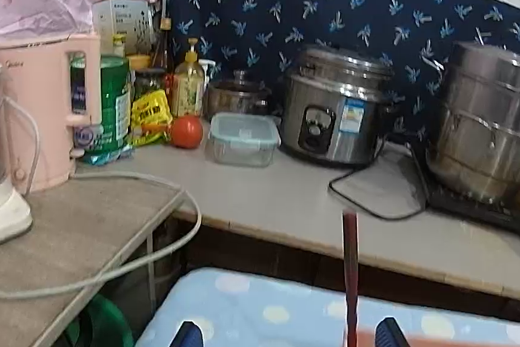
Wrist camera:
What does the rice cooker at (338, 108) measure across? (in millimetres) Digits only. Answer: 238
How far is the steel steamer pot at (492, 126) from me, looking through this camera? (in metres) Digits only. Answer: 0.628
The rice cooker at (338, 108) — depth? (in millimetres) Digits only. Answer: 761
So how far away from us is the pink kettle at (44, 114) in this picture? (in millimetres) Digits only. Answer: 465
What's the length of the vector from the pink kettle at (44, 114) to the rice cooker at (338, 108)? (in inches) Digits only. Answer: 22.5
